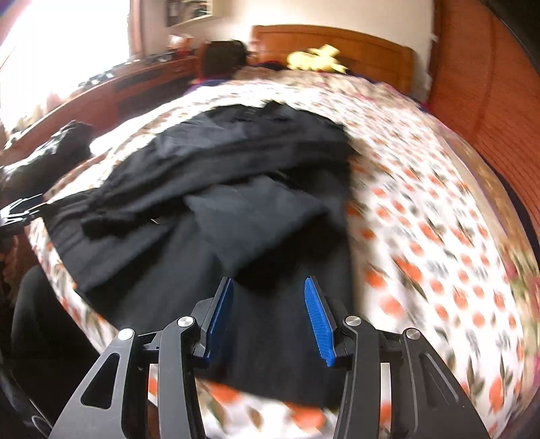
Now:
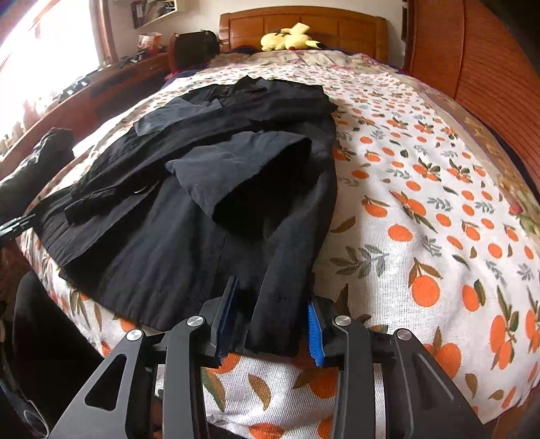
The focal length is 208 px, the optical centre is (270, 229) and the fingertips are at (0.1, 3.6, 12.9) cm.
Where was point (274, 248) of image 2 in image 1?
[287, 310]
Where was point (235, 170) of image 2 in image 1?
[254, 229]
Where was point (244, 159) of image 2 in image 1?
[264, 217]
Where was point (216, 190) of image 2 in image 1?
[235, 248]
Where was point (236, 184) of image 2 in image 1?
[255, 247]
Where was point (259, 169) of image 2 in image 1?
[278, 236]
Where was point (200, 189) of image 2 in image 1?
[220, 244]
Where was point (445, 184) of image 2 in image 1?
[447, 248]
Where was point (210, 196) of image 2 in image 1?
[229, 253]
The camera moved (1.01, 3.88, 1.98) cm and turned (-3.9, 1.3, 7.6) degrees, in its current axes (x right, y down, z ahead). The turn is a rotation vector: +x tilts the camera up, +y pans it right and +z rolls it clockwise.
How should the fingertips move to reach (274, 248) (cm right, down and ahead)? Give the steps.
Same point in image 1: (287, 310)
Lens distortion: too large to triangulate
Depth ~ 13.3 cm
Right of the camera = (x - centre x) * depth / focal length = (274 - 270) * 13.3 / 208 = 0.3 cm
Down from the camera = (y - centre y) * depth / focal length = (248 - 229) * 13.3 / 208 = 1.2 cm
Offset = (right, down, depth) - fingertips = (0.3, 1.2, 13.3) - (0.1, 3.6, 12.9) = (0.2, -2.4, 0.4) cm
Would the fingertips close on that exact spot? no
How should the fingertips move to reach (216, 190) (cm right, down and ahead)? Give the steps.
Same point in image 1: (235, 248)
Lens distortion: small
Corrected for the turn = (235, 248) rotated by (3.9, -1.3, -7.6) degrees = (232, 239)
Disparity in y = 239 - 190 = 49 px
Pixels from centre = 239 - 229 = 10 px
Depth = (focal length * move down - pixels from centre * move ahead) / disparity = (208 * 3.88 - 10 * 1.98) / 49 = (807.04 - 19.8) / 49 = 787.24 / 49 = 16.1 cm
Right of the camera ~ -4.3 cm
Down from the camera ~ -3.2 cm
Offset = (right, down, depth) - fingertips = (-4.3, -3.2, 16.1) - (0.1, 3.6, 12.9) = (-4.4, -6.8, 3.2) cm
Would the fingertips close on that exact spot? no
